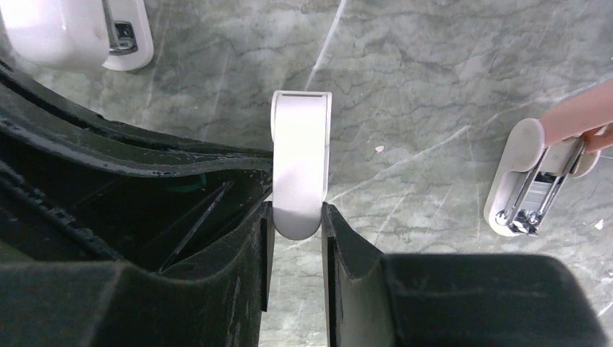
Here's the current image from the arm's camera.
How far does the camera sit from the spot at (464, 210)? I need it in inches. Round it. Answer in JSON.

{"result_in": 7}

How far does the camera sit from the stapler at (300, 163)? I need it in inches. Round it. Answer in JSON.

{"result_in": 5}

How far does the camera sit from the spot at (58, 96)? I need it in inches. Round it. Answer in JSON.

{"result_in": 4}

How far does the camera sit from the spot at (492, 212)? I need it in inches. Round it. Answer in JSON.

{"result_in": 7}

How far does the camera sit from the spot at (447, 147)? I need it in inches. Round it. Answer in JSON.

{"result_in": 7}

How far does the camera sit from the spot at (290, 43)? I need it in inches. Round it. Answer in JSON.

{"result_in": 6}

